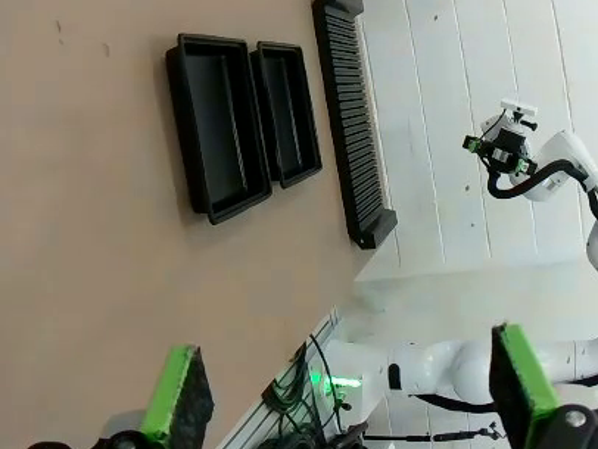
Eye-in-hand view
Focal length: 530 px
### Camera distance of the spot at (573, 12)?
The spot at (573, 12) sits about 172.0 centimeters away.

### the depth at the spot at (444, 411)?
Looks like 220.2 centimeters.

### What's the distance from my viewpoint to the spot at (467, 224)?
Somewhere near 207.2 centimeters.

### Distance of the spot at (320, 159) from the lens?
Looks like 79.1 centimeters.

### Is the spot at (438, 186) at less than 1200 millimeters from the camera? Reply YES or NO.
NO

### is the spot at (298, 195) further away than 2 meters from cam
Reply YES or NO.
NO

